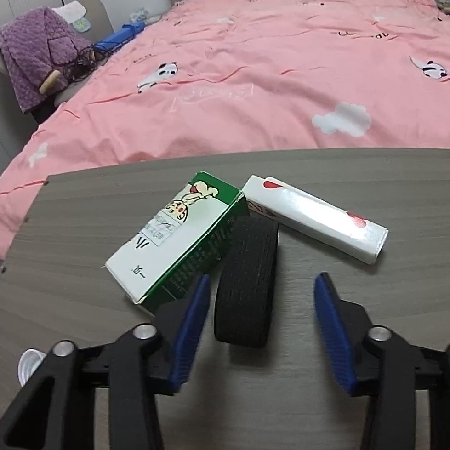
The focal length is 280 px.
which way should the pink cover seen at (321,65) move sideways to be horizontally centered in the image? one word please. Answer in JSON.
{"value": "left"}
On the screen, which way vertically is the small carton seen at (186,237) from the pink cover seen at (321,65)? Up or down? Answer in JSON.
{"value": "down"}
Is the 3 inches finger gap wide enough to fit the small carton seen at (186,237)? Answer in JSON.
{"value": true}
